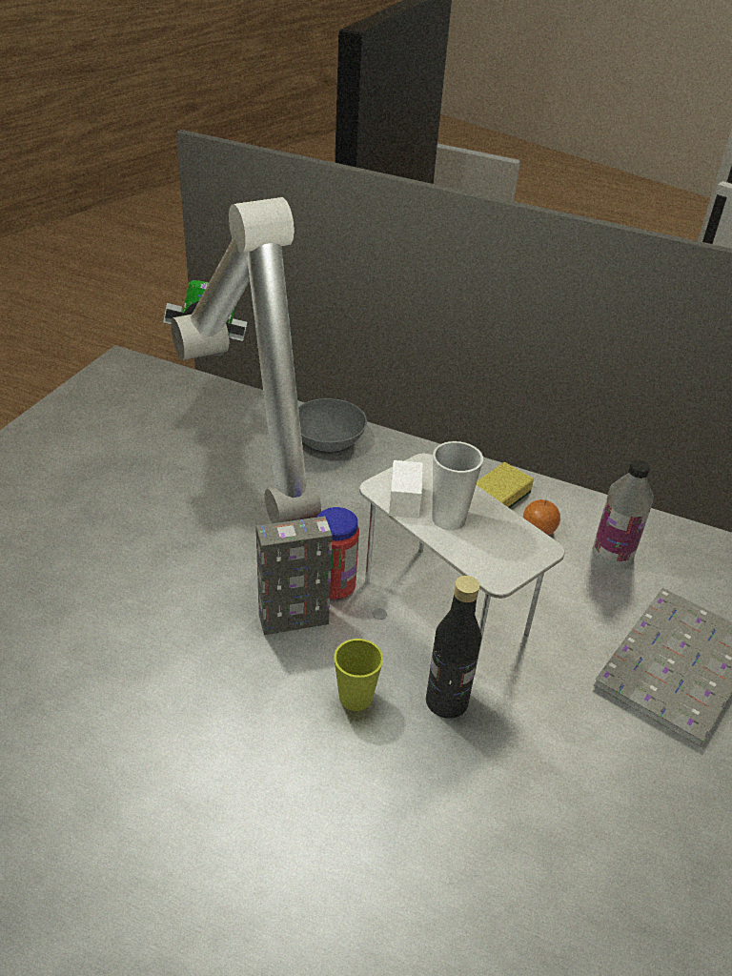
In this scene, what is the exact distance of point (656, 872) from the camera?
1077mm

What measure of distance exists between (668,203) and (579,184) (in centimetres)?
45.7

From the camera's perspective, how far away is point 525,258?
5.773 ft

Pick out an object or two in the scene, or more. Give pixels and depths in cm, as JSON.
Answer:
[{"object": "cup", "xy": [454, 483], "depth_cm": 118.8}, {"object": "box", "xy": [294, 574], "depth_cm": 126.5}]

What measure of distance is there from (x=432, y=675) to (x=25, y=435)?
0.929 meters

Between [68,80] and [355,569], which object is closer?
[355,569]

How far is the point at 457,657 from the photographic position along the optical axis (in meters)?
1.152

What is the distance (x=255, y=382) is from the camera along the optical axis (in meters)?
2.241

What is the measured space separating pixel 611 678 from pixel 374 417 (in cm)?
102.3

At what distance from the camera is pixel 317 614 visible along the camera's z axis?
52.44 inches

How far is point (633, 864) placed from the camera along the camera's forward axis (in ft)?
3.557

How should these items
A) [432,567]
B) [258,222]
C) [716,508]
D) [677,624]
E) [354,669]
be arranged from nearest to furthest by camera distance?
[258,222]
[354,669]
[677,624]
[432,567]
[716,508]

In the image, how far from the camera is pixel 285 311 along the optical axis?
1.235 metres

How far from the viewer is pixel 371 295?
1.956m

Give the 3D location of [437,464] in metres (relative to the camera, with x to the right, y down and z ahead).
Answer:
(0.095, -0.031, 1.184)

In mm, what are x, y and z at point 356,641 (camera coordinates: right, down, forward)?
(-12, 209, 1223)

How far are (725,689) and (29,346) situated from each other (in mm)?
2634

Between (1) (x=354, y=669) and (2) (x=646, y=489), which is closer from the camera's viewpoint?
(1) (x=354, y=669)
